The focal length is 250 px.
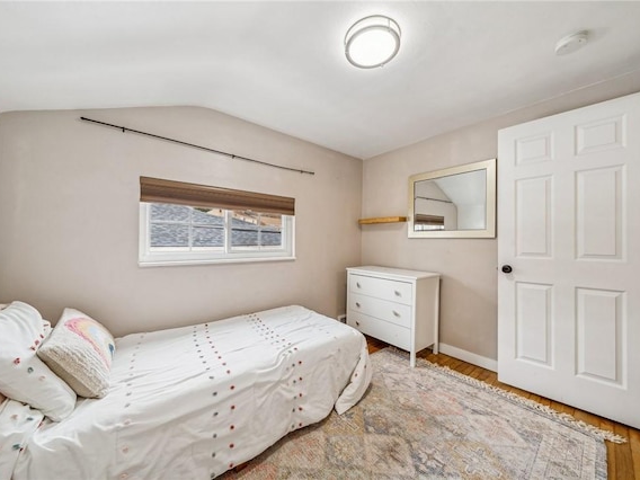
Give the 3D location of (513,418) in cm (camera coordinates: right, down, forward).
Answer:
(125, 115, 159)

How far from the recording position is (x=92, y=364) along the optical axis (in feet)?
3.97

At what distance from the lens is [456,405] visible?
1732 millimetres

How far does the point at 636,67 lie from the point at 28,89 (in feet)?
11.6

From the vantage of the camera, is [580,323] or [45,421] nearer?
[45,421]

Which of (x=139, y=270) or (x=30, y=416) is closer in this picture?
(x=30, y=416)

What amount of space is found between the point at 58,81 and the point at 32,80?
9cm

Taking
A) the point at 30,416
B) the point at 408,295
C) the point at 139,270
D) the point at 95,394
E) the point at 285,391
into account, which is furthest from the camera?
the point at 408,295

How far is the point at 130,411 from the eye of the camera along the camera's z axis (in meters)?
1.09

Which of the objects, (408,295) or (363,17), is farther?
(408,295)

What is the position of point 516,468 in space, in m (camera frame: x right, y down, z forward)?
(1.00, 1.16, 1.25)

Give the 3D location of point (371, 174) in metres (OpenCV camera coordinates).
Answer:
(0.68, -0.86, 3.26)

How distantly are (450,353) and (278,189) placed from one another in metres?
2.37

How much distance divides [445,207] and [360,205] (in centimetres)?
111

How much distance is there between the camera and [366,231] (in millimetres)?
3316

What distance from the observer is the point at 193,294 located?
6.90ft

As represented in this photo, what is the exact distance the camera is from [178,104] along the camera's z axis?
2.01 m

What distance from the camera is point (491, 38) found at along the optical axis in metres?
1.34

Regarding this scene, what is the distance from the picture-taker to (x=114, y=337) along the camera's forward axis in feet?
5.94

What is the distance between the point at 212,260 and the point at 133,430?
1.29 metres

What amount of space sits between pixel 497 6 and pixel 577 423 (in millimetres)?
2408

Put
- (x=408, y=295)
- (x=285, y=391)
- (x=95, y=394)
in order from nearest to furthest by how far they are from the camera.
(x=95, y=394), (x=285, y=391), (x=408, y=295)

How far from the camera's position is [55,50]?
1.13 m
